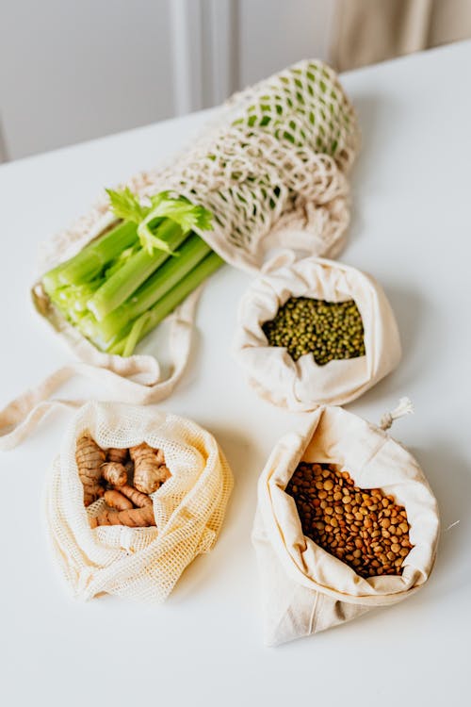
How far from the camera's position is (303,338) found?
102 cm

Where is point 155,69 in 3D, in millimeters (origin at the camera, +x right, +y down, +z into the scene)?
(-196, -698, 1947)

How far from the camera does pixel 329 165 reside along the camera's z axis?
1.21 m

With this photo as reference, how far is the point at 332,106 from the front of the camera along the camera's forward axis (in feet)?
4.07

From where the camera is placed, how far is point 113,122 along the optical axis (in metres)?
2.02

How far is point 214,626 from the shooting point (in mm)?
842

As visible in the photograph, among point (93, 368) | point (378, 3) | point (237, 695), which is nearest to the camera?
point (237, 695)

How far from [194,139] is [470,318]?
0.53m

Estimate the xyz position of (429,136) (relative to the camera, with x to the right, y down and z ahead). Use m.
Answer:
(0.32, -0.36, 1.32)

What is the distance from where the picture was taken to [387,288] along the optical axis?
1.13m

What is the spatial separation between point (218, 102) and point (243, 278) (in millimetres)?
1097

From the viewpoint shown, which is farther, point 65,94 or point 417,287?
point 65,94

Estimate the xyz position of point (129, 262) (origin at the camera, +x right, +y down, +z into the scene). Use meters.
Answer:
(-0.15, -0.13, 1.10)

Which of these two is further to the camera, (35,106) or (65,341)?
(35,106)

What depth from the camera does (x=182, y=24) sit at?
1.84 metres

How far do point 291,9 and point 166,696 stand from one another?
164 cm

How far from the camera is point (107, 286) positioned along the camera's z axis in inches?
42.3

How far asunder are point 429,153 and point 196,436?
658 mm

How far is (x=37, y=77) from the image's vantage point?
1.81 meters

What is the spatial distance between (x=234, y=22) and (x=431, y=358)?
1.19 meters

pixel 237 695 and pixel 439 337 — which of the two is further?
pixel 439 337

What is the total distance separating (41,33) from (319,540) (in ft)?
4.47

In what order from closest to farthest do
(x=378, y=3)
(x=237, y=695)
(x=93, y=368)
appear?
(x=237, y=695), (x=93, y=368), (x=378, y=3)
